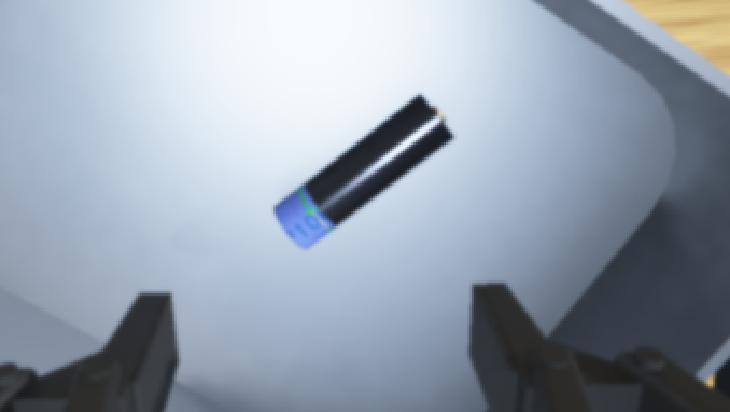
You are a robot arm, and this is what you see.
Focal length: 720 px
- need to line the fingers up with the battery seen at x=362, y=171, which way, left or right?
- right
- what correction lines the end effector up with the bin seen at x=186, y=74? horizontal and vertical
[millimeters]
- left 49 millimetres, up 25 millimetres
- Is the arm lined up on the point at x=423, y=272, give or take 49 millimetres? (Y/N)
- N
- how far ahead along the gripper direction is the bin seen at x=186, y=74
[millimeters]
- 137 millimetres
